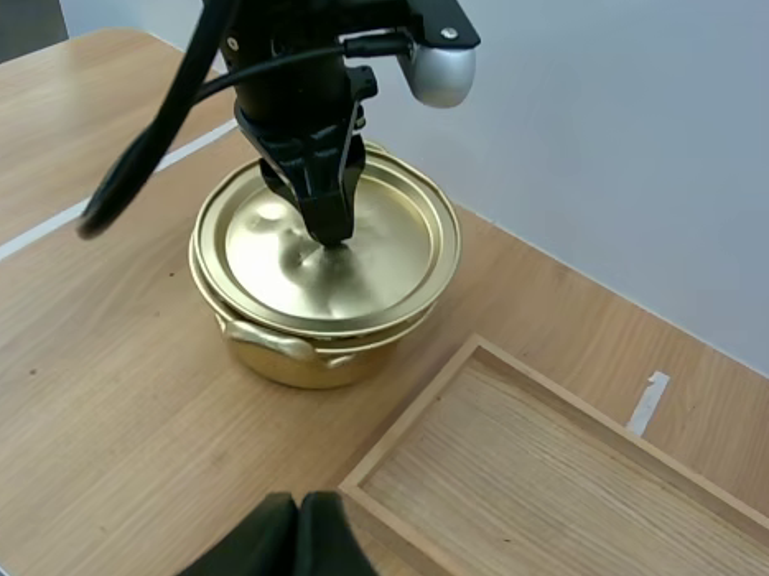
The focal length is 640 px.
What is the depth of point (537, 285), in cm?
53.8
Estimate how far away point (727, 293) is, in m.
0.490
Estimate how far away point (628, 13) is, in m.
0.414
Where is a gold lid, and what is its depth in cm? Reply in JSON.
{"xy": [295, 285], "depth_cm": 38.8}
